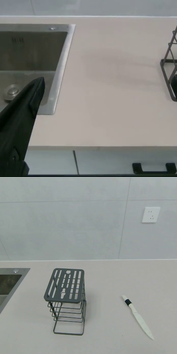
From the lens, point <116, 8> is about 0.700 metres away.
In the depth comparison of the bench at <108, 64> and point <8, 135>, the closer one is point <8, 135>.
From the lens, point <116, 158> is about 0.355 metres away.
The nearer to the camera, of point <101, 79> and point <137, 12>, is point <101, 79>.
The camera sees point <156, 136> at a depth of 0.309 metres.
In this image, the depth of point <165, 86> is roughly 0.402 metres.
The real-world distance between the bench at <108, 64> and point <116, 158> is approximately 0.247 metres.
